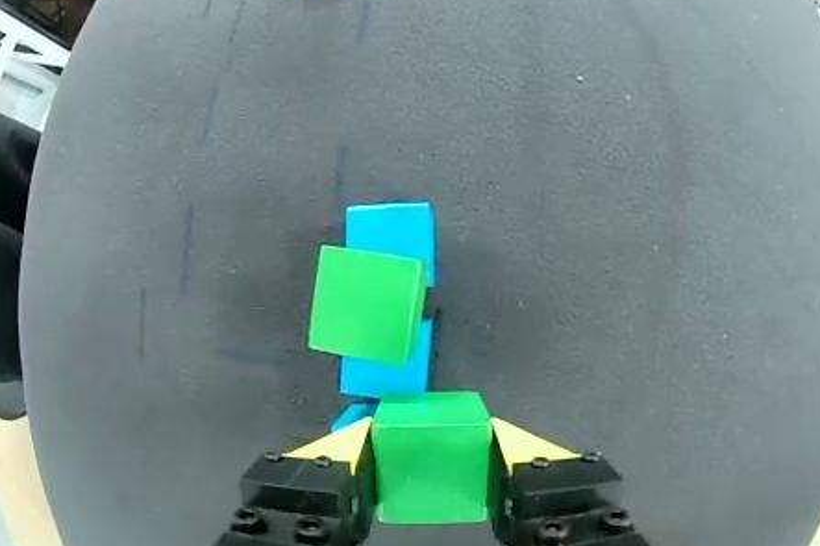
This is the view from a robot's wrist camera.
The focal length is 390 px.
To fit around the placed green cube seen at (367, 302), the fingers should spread three centimetres.
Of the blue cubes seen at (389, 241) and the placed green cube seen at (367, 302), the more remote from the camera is the blue cubes.
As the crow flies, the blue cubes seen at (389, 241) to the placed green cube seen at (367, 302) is four centimetres.
